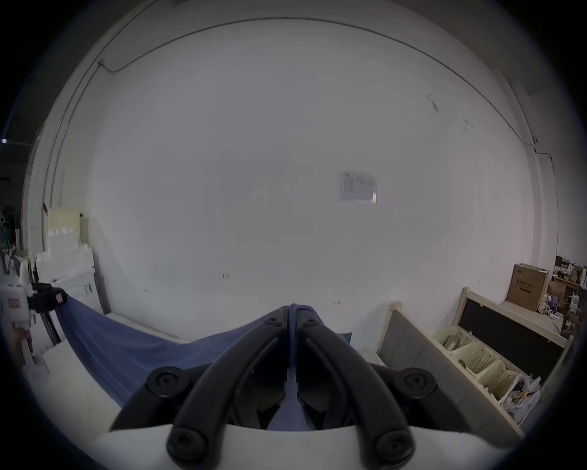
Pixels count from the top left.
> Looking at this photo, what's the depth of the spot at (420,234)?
~0.858 m
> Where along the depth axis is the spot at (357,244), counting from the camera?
~0.859 m
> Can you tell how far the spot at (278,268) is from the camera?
~0.867 m
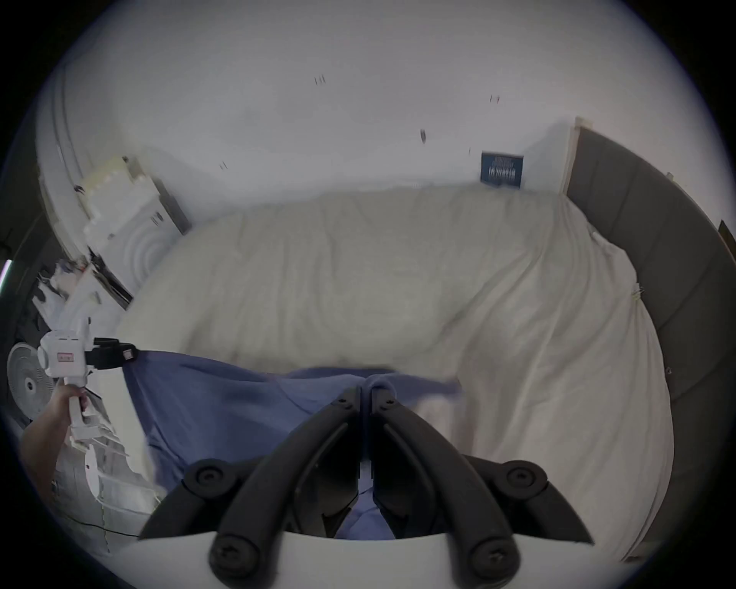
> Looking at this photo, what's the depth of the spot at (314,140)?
~0.719 m
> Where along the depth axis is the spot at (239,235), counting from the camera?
~0.776 m
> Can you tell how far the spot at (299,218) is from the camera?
~0.740 m
